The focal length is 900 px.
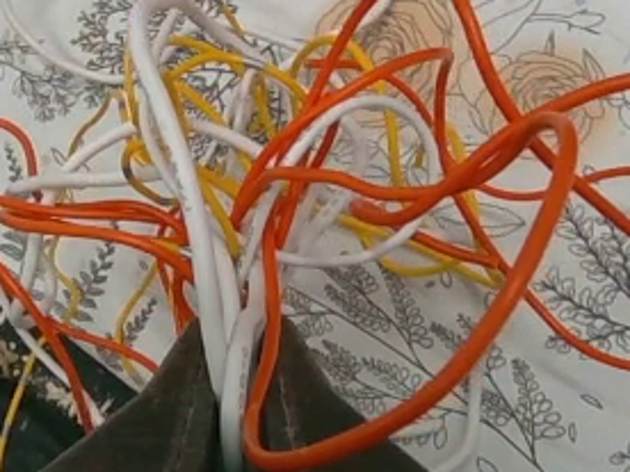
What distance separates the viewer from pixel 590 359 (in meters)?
0.202

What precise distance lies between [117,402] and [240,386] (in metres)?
0.139

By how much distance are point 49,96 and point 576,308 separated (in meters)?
0.156

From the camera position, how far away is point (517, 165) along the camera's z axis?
0.213 meters

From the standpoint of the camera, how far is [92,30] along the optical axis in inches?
10.07

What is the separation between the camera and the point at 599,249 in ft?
0.674

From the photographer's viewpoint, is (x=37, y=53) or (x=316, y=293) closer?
(x=316, y=293)

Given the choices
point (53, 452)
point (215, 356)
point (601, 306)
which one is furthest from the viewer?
point (53, 452)

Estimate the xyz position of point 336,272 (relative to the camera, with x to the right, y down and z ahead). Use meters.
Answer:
(0.005, 0.009, 0.223)

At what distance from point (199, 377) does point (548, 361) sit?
0.114 metres

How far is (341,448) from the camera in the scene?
0.297 ft

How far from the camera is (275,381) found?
112mm

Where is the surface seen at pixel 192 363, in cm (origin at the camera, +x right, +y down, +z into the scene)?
(-1.6, 1.7, 11.9)

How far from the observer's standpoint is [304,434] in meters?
0.095

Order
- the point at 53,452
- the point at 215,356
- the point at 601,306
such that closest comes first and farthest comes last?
1. the point at 215,356
2. the point at 601,306
3. the point at 53,452

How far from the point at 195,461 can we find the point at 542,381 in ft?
0.440

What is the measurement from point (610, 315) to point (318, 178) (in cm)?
9.5

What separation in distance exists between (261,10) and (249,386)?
151 millimetres

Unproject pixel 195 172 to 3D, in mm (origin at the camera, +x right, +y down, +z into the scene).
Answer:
(-17, -9, 127)

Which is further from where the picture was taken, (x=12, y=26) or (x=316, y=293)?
(x=12, y=26)

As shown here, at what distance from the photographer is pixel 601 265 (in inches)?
8.06

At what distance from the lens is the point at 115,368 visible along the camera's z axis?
0.777ft

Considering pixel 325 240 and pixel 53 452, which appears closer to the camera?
pixel 325 240
